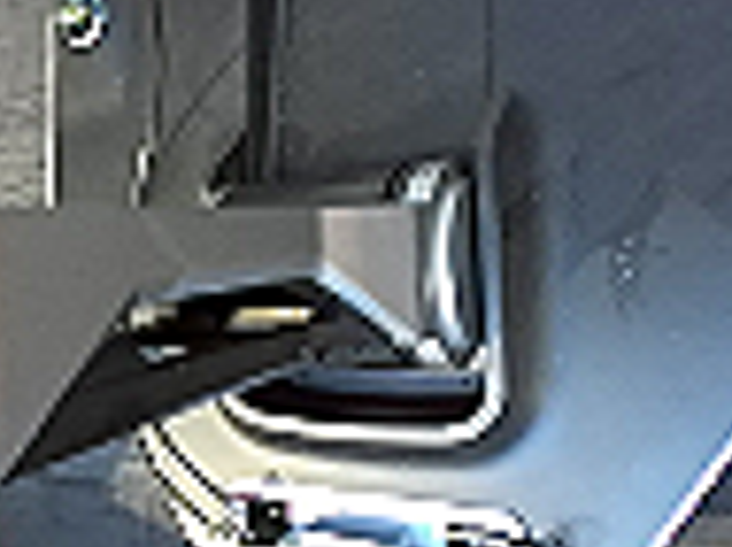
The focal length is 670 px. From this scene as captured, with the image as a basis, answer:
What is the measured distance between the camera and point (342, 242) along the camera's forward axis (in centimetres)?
32.5

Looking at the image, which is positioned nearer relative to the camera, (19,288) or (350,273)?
(19,288)

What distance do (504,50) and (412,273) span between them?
19.4 cm

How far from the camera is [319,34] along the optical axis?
0.59m

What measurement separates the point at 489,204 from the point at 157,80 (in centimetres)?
33.3

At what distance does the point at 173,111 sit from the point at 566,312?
37.6 cm

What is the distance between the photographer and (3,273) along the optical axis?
0.547 feet

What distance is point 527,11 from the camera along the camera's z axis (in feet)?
1.55

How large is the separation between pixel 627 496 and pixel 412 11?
15.28 inches

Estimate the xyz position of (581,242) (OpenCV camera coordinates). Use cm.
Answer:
(13.6, -1.9, 45.1)

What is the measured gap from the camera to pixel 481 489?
0.46 m

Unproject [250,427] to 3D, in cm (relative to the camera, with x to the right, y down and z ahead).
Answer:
(-9.3, 12.3, 52.6)

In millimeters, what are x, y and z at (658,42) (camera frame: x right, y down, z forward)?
(176, -140, 438)

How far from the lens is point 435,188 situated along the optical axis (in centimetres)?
39.9

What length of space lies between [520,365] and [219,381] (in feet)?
0.83

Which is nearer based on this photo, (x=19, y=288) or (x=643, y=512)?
(x=19, y=288)

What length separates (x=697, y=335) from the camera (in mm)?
422

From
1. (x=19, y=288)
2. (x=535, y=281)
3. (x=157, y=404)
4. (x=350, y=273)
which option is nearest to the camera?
(x=19, y=288)

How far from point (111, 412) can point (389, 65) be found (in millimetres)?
414

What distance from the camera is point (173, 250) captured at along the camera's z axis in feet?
0.72

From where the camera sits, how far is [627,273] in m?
0.44

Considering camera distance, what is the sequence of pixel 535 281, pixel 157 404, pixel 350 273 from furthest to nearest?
pixel 535 281 → pixel 350 273 → pixel 157 404
